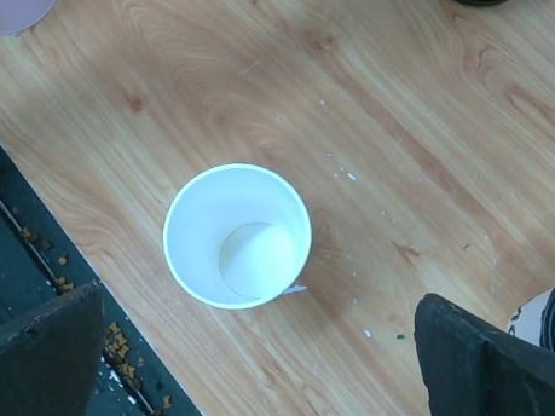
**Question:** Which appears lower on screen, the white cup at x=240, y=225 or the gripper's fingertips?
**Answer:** The gripper's fingertips are lower in the picture.

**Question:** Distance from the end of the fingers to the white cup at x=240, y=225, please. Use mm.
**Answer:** Looks like 264 mm.

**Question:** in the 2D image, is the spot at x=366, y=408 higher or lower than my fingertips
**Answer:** The spot at x=366, y=408 is lower in the 2D image.

